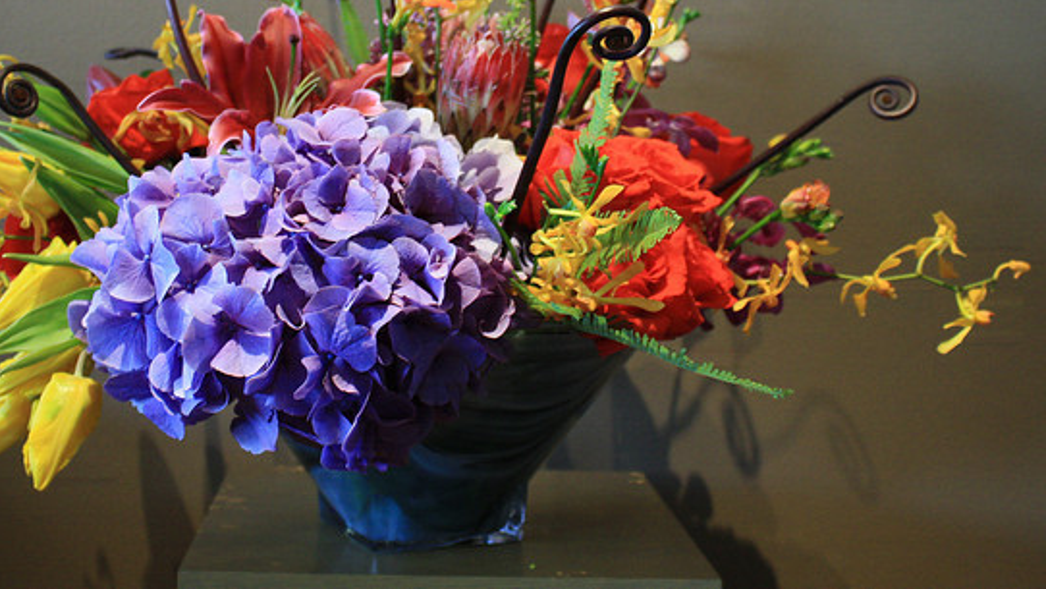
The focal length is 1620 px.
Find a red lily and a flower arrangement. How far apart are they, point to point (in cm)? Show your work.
Red lily: at (269, 74), depth ~ 79.8 cm
Flower arrangement: at (386, 192), depth ~ 69.8 cm
Difference across the image ~ 8.4 cm
Depth difference = 79.8 - 69.8 = 10.0 cm
Distance = sqrt(difference across the image**2 + depth difference**2) = sqrt(8.4**2 + 10.0**2) = 13.1 cm
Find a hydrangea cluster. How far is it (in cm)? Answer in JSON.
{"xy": [305, 286], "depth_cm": 68.2}
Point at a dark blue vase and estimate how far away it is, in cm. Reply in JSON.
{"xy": [471, 452], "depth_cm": 78.9}
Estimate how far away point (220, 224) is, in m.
0.688
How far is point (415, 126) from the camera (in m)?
0.746
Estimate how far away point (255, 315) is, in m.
0.673
